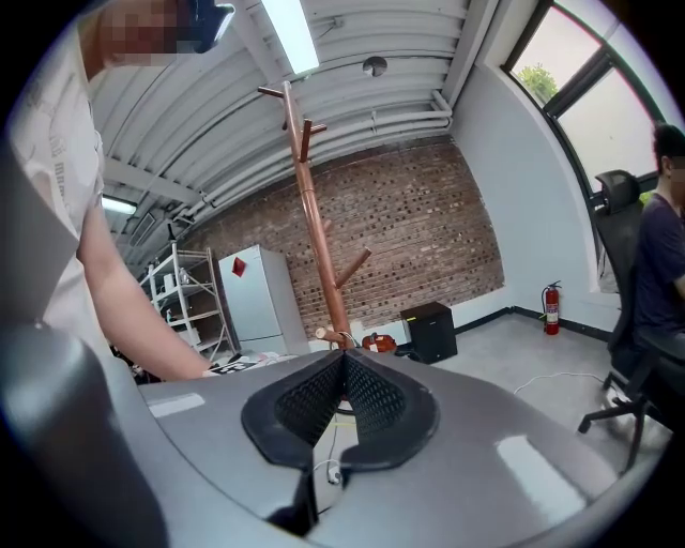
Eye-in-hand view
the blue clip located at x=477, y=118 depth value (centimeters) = no blue clip in this image
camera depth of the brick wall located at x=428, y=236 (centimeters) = 170
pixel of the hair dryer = not found
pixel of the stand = x=314, y=225
